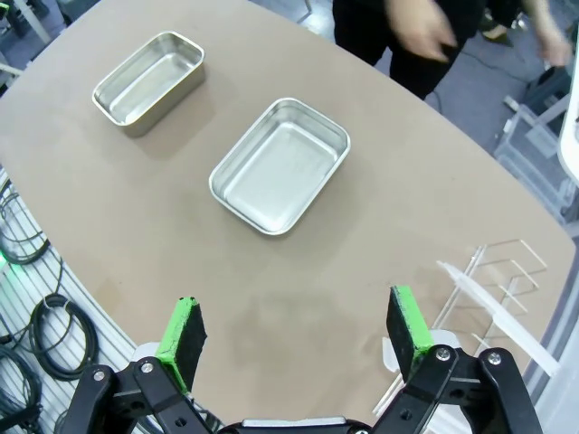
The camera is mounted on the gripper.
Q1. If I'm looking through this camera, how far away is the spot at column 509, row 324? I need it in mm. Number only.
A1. 273

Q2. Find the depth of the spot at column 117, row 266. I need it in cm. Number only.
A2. 44.0

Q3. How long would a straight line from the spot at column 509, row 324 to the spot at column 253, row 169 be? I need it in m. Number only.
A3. 0.390

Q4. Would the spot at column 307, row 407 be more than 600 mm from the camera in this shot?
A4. Nope

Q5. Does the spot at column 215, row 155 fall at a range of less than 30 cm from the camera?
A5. Nope

